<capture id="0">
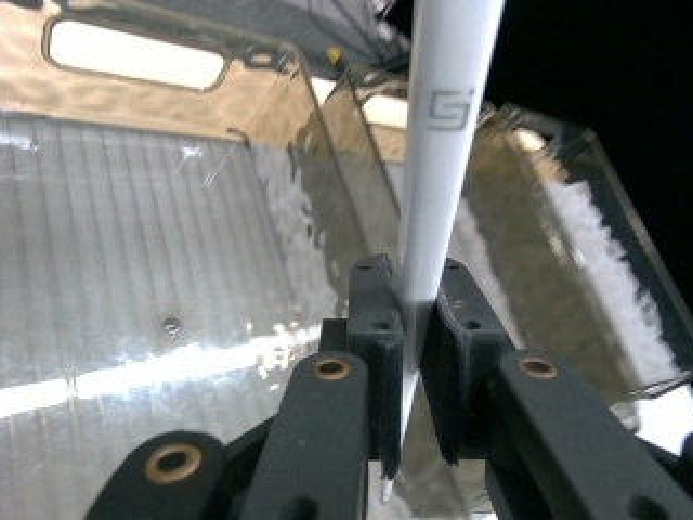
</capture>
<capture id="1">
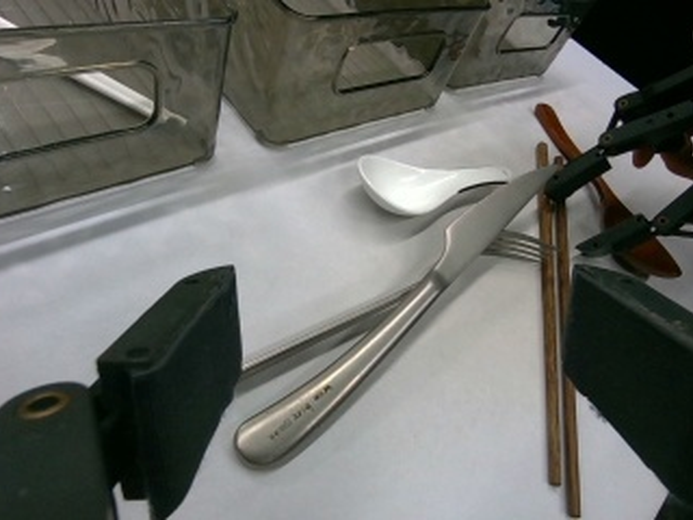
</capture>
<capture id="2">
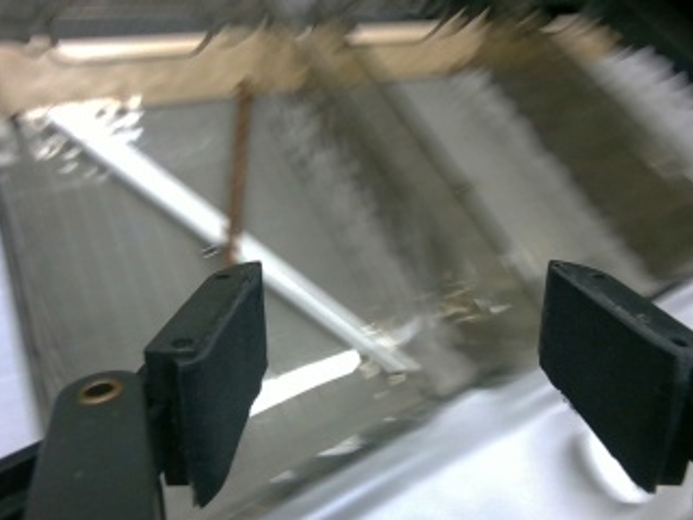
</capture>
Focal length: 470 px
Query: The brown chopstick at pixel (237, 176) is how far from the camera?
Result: Roughly 11.4 inches.
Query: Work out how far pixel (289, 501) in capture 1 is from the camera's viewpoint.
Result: Roughly 6.3 inches.
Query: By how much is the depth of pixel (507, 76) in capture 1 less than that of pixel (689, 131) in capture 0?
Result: 24.0 inches.
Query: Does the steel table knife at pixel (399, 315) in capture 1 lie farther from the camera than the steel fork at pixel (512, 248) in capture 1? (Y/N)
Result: N.
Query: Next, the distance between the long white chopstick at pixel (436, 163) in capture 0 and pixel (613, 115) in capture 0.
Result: Roughly 51.2 inches.
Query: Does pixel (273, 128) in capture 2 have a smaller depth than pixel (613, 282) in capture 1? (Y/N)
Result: N.
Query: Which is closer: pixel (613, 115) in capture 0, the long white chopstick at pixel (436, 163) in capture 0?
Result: The long white chopstick at pixel (436, 163) in capture 0.
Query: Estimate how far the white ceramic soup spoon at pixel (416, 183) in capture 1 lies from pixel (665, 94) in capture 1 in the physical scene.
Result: Roughly 6.0 inches.
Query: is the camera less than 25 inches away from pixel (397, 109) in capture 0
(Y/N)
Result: Y.
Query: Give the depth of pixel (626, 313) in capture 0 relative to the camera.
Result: Roughly 18.1 inches.
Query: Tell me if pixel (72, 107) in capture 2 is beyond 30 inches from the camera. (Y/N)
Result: N.
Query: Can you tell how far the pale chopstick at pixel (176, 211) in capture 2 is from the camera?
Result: Roughly 10.3 inches.
